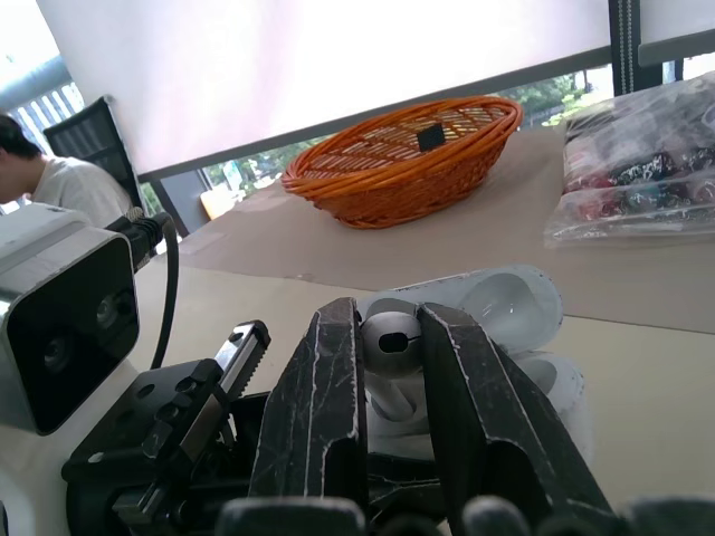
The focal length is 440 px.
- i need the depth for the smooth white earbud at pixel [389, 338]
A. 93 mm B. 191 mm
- A
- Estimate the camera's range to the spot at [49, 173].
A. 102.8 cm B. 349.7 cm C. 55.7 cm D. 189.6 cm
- A
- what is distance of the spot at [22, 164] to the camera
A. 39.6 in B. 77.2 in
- A
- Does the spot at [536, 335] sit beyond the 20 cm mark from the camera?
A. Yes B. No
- B
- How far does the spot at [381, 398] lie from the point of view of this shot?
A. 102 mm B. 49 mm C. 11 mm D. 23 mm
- A
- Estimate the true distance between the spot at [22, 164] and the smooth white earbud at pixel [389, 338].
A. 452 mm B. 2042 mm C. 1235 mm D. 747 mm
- C
